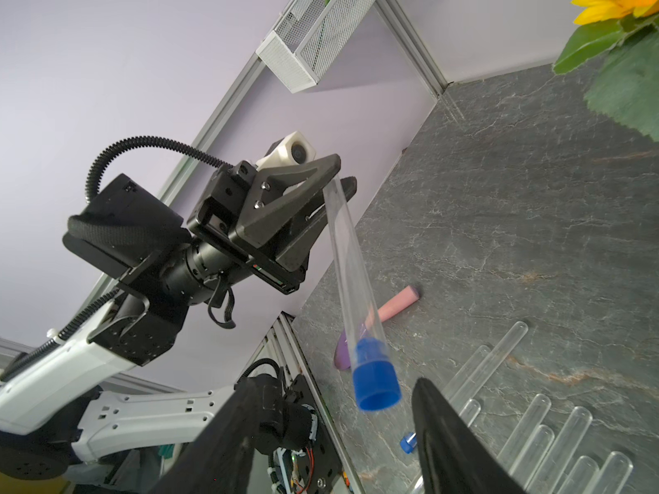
distance the spot at (85, 243) to the spot at (267, 382) (inches):
13.3
the spot at (273, 180) distance to camera (inches):
8.2
depth gap the spot at (326, 53) vs the spot at (648, 362) (inches):
9.6
camera range to the spot at (267, 382) (inches):
18.0
the spot at (348, 115) depth (inches):
26.0
3D distance between the spot at (567, 233) and the spot at (273, 180) (inches):
14.2
more distant of the spot at (85, 243) / the spot at (567, 233):
spot at (567, 233)
